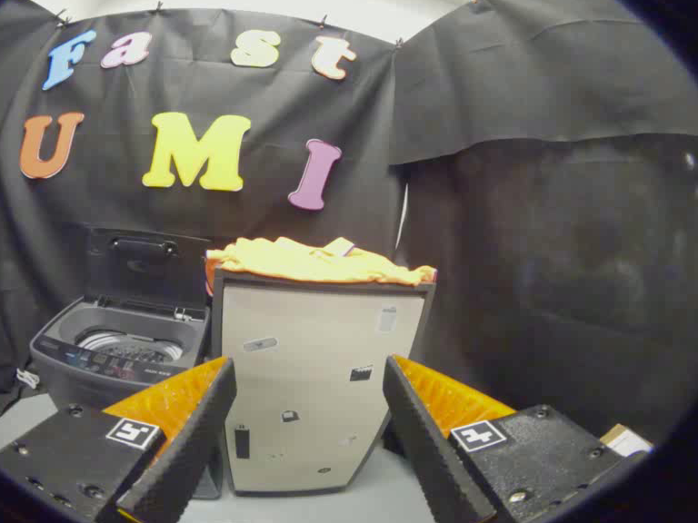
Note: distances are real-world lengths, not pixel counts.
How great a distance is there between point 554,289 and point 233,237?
100.2cm

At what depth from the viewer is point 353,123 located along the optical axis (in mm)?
1054

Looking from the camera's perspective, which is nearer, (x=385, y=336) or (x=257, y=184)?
(x=385, y=336)

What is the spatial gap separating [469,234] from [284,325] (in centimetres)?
61.3

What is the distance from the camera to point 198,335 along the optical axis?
0.596 meters

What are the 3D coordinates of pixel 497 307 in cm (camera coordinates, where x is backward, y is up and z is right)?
(-70.5, -14.4, 40.0)

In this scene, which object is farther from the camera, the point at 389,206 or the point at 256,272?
the point at 389,206

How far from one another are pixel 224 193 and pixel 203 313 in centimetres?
50.4

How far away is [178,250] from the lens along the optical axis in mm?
625

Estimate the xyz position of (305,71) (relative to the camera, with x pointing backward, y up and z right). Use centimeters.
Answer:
(-93.2, 87.9, -15.1)

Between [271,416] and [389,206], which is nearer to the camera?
[271,416]

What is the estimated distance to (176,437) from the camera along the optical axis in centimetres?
6.8

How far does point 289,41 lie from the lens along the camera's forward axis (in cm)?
87.1

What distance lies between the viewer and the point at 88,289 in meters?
0.551

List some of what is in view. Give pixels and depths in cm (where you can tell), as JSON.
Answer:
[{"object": "yellow garment", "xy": [314, 261]}, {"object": "tall beige cabinet", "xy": [314, 389], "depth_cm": 52.0}, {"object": "pale floor", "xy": [363, 511]}, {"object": "small grey top-loading washing machine", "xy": [114, 352]}]

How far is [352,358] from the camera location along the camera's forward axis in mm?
525

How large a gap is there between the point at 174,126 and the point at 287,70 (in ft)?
1.691

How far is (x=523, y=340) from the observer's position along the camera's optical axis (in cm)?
61.5
